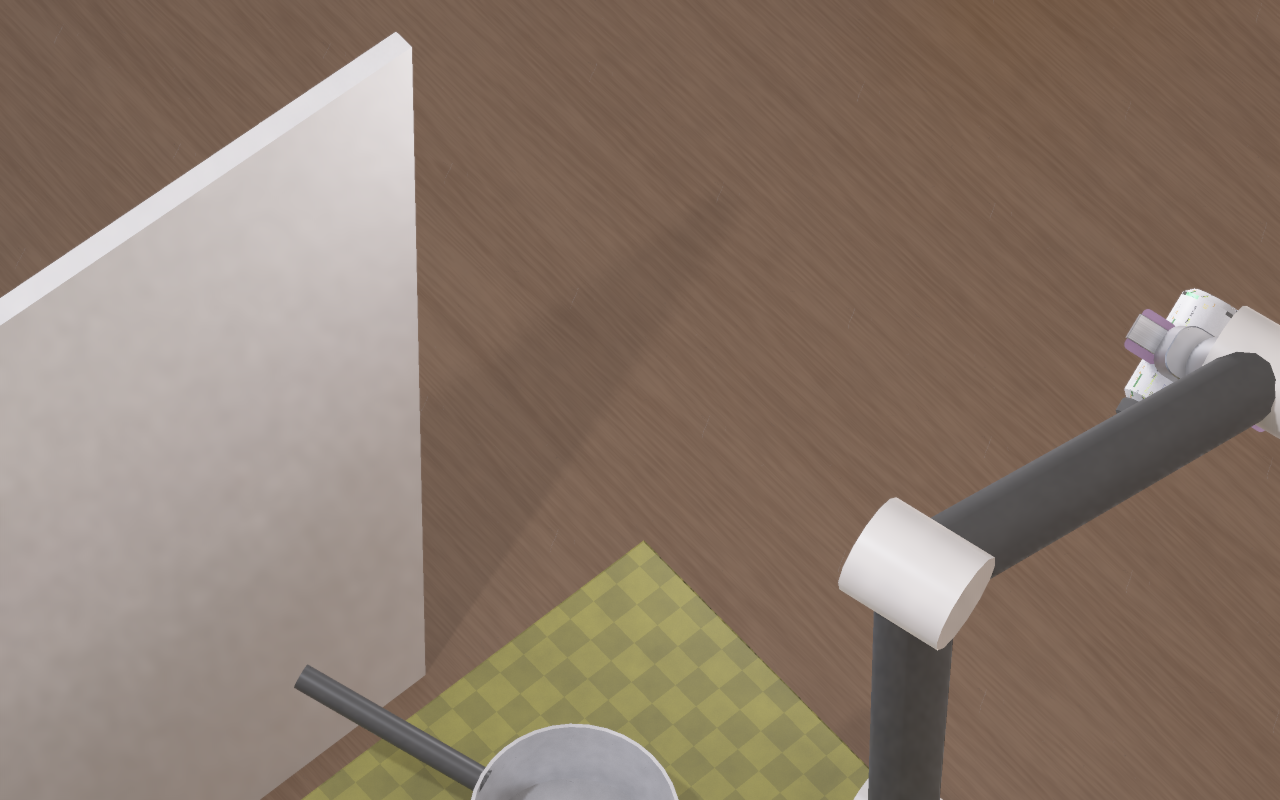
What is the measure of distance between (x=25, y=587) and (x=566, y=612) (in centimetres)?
46.4

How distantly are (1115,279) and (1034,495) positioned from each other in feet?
5.899

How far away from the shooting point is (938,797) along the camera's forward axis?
2.996m

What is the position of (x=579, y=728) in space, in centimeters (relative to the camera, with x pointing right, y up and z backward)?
(-4.9, -26.6, -317.4)

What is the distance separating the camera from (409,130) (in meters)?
3.266

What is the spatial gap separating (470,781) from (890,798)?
0.379 meters

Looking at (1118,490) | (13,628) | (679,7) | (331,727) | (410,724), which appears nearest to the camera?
(1118,490)

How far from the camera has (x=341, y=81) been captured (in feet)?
10.334

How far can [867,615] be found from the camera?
4187mm

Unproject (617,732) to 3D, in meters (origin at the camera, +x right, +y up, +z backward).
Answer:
(-0.018, -0.269, -3.171)

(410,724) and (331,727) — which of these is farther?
(331,727)

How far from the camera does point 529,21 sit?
457.2 cm

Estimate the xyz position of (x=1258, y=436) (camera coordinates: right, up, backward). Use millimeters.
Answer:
(681, -40, -4320)

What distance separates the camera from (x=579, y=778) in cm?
324.9

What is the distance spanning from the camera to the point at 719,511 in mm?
4246

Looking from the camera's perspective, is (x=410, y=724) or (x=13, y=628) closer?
(x=410, y=724)

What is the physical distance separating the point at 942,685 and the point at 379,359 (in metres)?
0.929

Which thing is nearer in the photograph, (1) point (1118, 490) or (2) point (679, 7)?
(1) point (1118, 490)

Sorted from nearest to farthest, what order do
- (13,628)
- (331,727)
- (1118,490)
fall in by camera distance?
(1118,490)
(13,628)
(331,727)

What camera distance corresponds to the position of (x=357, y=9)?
457.2cm

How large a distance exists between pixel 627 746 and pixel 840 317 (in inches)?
50.46

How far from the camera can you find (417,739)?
3.150m

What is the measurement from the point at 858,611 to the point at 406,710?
1.623 feet
